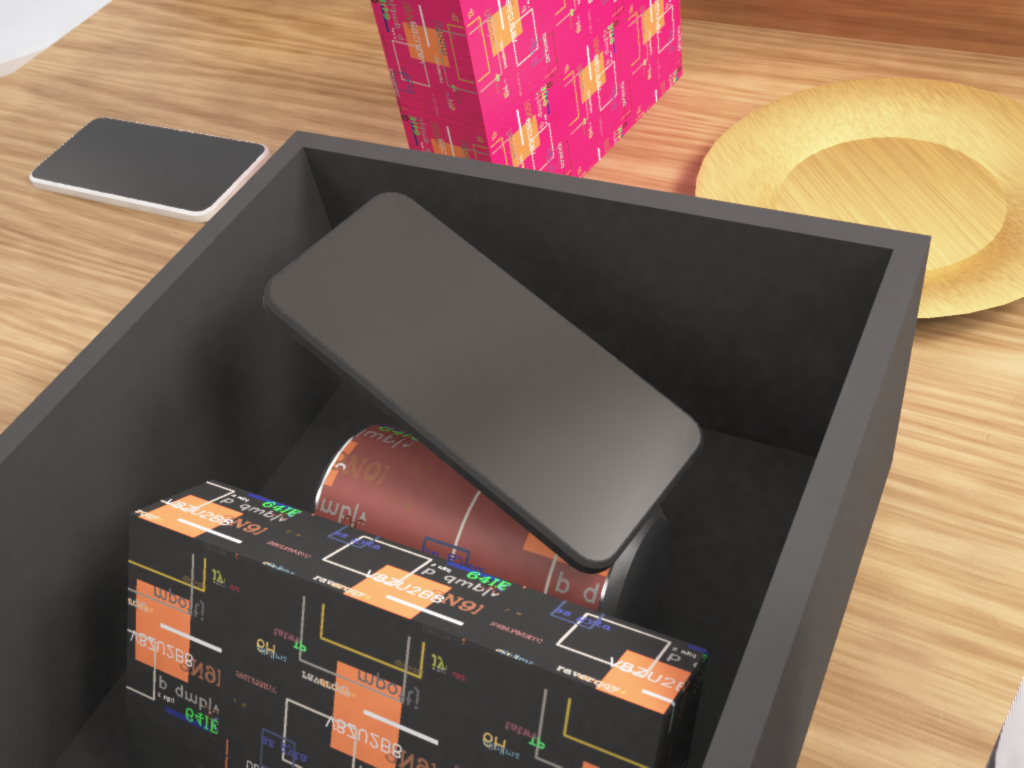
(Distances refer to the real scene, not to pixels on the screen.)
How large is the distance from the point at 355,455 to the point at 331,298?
6.4cm

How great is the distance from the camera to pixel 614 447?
0.35m

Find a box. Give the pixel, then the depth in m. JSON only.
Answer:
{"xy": [375, 654], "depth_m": 0.307}

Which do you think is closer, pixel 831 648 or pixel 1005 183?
pixel 831 648

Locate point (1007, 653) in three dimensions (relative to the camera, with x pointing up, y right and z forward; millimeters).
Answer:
(-95, 175, 373)

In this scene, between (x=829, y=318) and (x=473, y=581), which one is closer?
(x=473, y=581)

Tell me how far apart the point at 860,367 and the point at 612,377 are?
0.09m

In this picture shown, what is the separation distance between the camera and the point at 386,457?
0.39 metres

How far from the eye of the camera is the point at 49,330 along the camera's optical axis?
579mm

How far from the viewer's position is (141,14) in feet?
2.73

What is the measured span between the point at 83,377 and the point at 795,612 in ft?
0.81

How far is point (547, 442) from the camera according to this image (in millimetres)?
349

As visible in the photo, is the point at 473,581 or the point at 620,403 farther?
the point at 620,403

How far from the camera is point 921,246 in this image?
1.137 feet

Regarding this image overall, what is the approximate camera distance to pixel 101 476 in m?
0.38

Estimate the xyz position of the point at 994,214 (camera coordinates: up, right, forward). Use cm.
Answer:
(8.4, 23.8, 52.2)

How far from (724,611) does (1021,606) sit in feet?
0.35

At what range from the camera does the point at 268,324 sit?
1.479 feet
